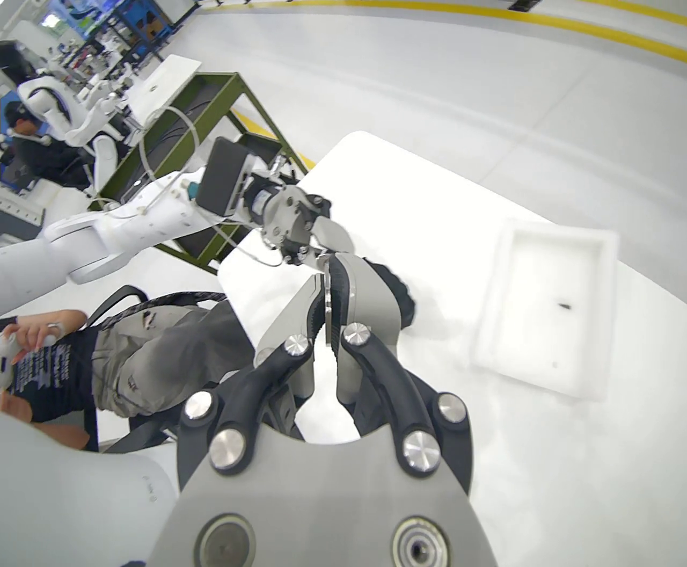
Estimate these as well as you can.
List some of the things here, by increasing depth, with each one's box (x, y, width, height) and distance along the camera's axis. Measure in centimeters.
small black part: [342, 332, 94, 146]; 6.7 cm
small black part: [214, 344, 98, 132]; 7.0 cm
small black part: [195, 137, 56, 80]; 24.3 cm
white foam tray: [473, 221, 145, 178]; 37.9 cm
black office chair: [83, 285, 171, 168]; 67.1 cm

